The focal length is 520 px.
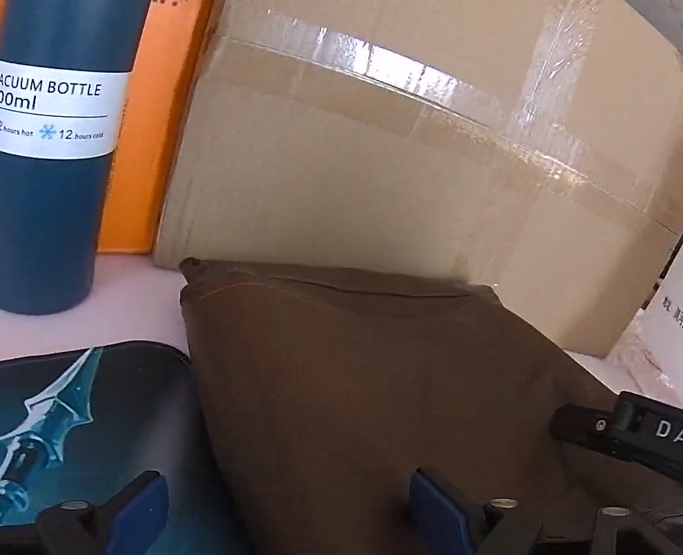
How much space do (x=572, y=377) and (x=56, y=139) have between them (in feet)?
0.908

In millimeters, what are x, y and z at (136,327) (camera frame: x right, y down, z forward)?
(-99, 23, 236)

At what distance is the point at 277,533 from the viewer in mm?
132

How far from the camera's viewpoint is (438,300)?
12.07 inches

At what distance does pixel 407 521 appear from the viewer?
0.144 metres

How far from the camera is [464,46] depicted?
0.278 m

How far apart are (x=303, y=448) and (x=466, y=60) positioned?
239mm

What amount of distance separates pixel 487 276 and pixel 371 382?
192 millimetres

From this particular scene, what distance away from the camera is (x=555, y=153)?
0.328m

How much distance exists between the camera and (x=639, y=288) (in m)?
0.414

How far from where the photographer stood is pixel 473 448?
0.623 feet

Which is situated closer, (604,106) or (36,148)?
(36,148)

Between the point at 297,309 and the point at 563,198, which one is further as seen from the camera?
the point at 563,198

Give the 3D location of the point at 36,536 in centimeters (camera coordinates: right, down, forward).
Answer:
(-5.7, 4.7, 7.5)

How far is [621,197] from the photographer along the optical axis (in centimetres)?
36.3

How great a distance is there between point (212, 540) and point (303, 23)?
0.242m

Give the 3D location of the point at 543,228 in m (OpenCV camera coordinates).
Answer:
(0.147, -0.039, 0.355)

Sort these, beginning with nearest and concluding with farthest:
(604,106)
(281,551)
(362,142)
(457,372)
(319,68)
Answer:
(281,551), (457,372), (319,68), (362,142), (604,106)

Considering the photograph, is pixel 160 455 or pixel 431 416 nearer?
pixel 160 455

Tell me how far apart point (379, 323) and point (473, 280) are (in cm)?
13.3

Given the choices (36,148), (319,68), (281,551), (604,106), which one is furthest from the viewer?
(604,106)

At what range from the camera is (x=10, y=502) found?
12.4 centimetres

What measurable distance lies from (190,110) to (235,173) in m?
0.044
